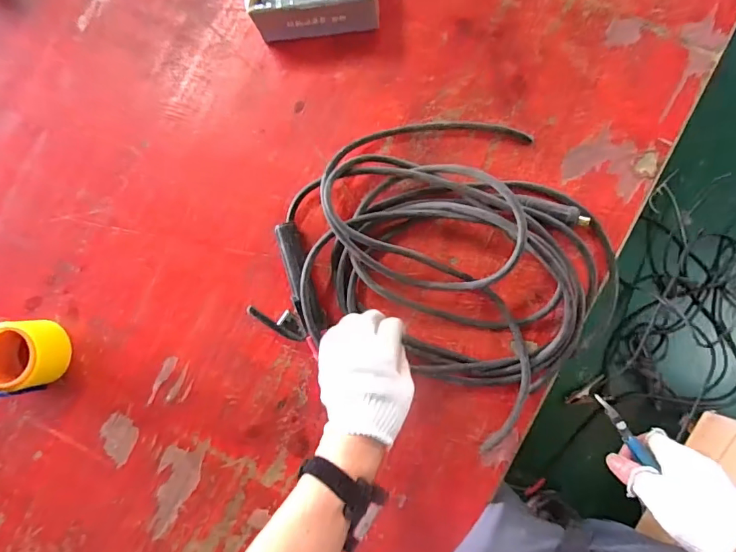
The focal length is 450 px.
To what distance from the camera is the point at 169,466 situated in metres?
0.631

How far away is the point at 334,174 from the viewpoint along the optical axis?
58.1 centimetres

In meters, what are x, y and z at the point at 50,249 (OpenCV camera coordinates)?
(-0.472, -0.040, 0.665)

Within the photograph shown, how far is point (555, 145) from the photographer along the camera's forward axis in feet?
1.931

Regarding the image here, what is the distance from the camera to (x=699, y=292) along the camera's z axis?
127.6cm

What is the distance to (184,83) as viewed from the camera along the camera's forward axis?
2.165 ft

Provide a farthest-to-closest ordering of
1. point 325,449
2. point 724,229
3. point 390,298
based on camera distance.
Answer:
point 724,229 > point 390,298 > point 325,449

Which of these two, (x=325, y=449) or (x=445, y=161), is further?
(x=445, y=161)

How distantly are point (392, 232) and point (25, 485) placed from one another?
0.648 metres

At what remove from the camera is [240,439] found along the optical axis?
0.623 m

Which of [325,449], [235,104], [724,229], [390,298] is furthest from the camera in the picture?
[724,229]

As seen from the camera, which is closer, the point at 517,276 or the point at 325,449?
the point at 325,449

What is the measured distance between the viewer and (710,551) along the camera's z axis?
0.393m

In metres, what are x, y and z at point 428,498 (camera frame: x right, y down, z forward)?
(0.079, 0.291, 0.585)

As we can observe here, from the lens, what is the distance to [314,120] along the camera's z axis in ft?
2.059

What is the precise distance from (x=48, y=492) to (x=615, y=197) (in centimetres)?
89.0

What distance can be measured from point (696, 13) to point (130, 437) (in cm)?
95.7

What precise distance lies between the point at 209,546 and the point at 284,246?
432 millimetres

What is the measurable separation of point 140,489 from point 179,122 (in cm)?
53.0

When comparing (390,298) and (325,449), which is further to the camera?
(390,298)

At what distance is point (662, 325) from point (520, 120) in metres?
0.974

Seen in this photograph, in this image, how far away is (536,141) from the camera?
23.25 inches

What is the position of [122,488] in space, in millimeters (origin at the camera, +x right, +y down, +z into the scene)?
(-349, 301, 634)
